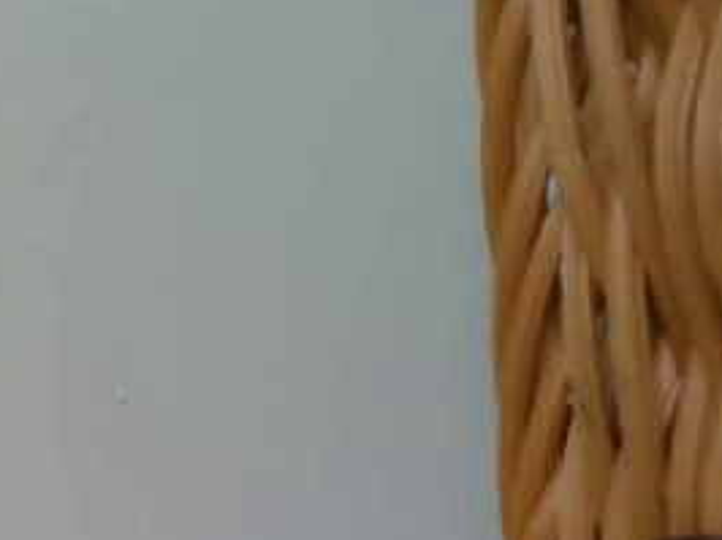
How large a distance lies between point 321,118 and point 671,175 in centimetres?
20.3

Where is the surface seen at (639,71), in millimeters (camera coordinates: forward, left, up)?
(133, -22, 16)

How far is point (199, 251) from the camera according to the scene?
1.006 feet

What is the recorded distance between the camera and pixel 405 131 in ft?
1.107

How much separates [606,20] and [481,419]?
0.211 meters

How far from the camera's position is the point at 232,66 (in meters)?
0.316

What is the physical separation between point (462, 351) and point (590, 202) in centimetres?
20.3

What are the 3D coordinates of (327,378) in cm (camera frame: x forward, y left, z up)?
(31.8, 0.6, -2.1)

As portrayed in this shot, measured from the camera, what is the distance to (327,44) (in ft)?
1.081

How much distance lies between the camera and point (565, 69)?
0.138 metres

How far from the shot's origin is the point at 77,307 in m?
0.291

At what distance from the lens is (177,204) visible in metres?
0.305

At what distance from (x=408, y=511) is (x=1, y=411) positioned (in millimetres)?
85

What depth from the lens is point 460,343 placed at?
0.338m

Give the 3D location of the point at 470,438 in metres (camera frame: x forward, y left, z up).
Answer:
(0.335, -0.021, -0.033)

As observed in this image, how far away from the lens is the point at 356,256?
32.7cm
